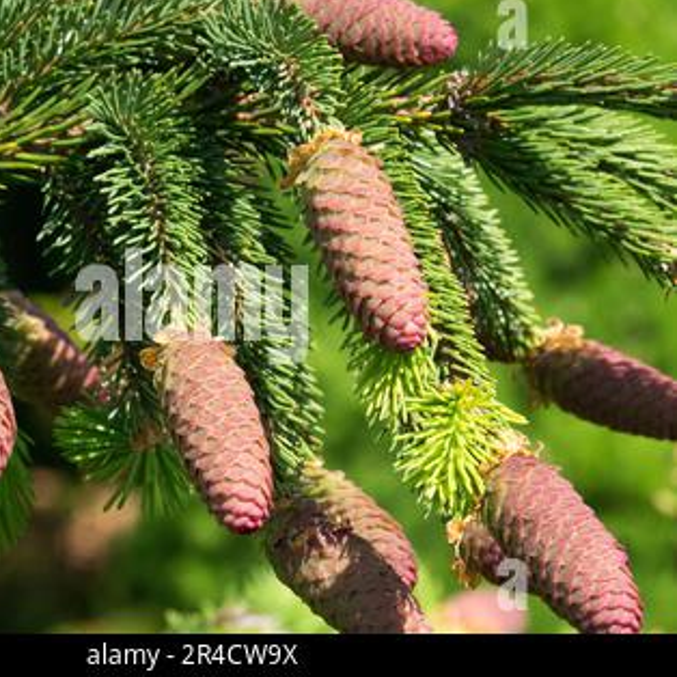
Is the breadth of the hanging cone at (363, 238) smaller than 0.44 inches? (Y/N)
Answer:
N
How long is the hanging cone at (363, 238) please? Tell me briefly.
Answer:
The span of the hanging cone at (363, 238) along its longest direction is 2.5 inches.
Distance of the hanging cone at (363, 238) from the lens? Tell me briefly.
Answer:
The hanging cone at (363, 238) has a depth from the camera of 26.2 inches.
